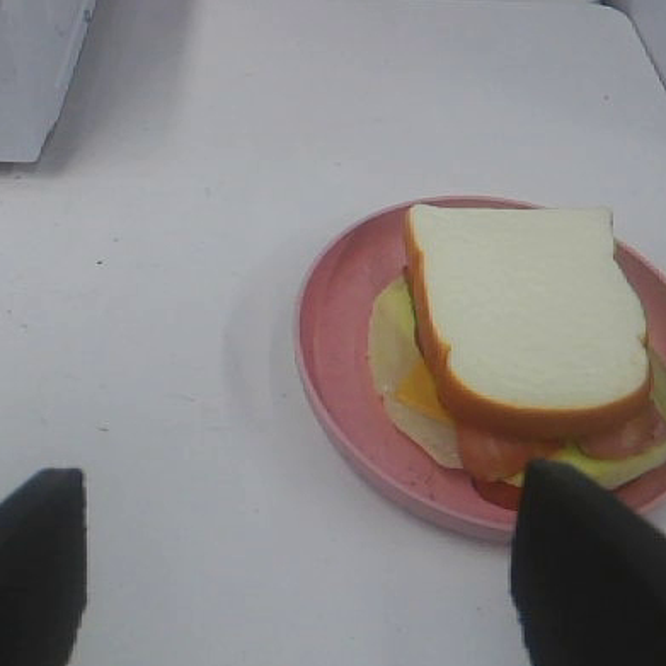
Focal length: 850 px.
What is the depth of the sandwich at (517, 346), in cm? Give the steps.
Physical size ~ 13.1 cm
Edges: (368, 352), (649, 341)
Size in pixels = sqrt((649 - 368)**2 + (352 - 341)**2) = 281 px
Distance = focal length * physical size / size in pixels = 850 * 13.1 / 281 = 39.6 cm
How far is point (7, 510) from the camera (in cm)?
10.3
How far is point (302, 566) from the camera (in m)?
0.373
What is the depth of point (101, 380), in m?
0.431
